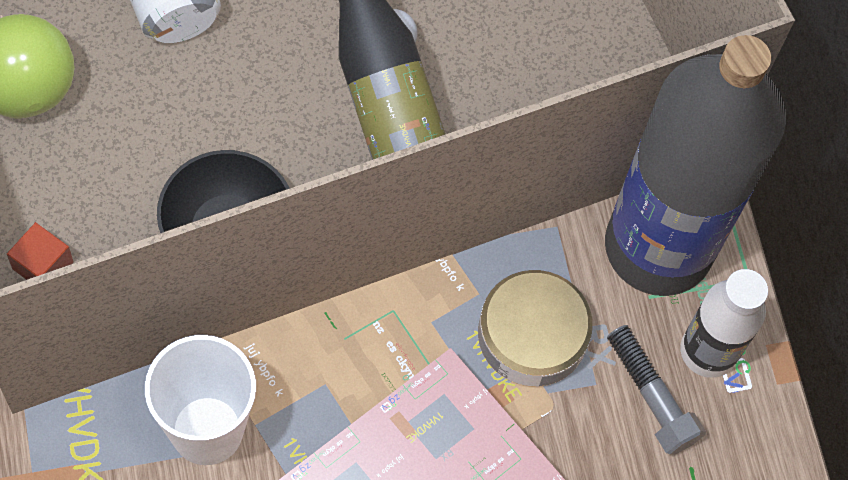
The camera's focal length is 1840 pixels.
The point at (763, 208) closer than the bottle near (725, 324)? No
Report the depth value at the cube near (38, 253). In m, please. 1.38
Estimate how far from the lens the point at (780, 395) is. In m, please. 1.41
